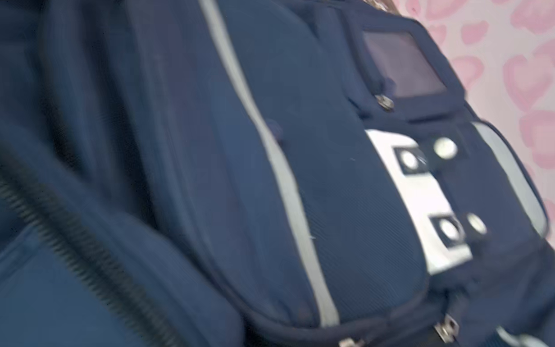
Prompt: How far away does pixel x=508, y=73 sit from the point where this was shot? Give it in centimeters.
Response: 42.9 cm.

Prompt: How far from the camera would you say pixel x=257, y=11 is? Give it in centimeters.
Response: 18.1 cm.

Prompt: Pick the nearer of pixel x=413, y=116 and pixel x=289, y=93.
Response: Pixel x=289, y=93.

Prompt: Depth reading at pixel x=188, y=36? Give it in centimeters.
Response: 14.4 cm.

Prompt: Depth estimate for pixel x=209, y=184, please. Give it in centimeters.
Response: 11.1 cm.

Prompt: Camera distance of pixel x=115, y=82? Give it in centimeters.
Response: 12.5 cm.

